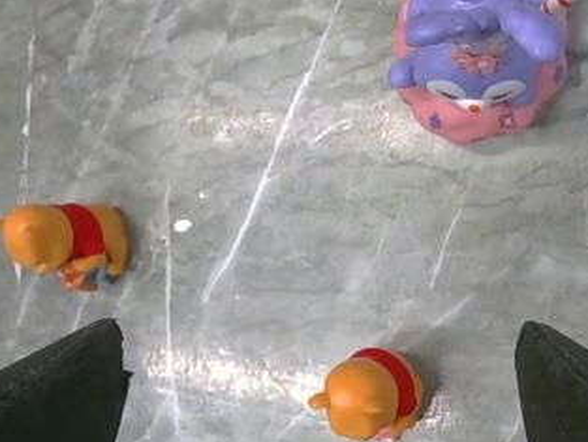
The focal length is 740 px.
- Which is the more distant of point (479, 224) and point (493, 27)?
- Point (479, 224).
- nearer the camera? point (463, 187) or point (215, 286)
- Point (463, 187).
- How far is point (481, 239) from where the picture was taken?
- 256mm.
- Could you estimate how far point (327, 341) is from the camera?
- 279mm.
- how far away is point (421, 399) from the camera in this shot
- 263mm.
